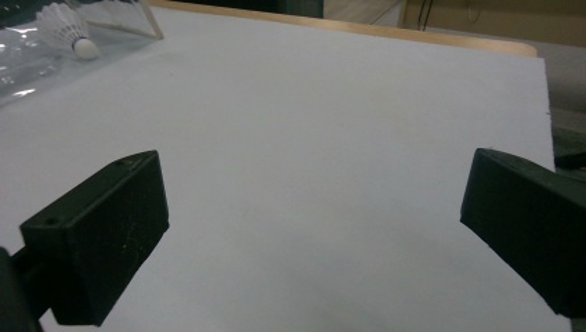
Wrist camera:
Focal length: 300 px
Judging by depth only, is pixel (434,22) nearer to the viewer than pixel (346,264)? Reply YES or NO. NO
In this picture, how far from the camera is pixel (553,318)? 14.0 centimetres
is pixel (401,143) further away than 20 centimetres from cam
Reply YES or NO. YES
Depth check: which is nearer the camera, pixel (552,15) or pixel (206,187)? pixel (206,187)
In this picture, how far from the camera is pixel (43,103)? 33.1 centimetres
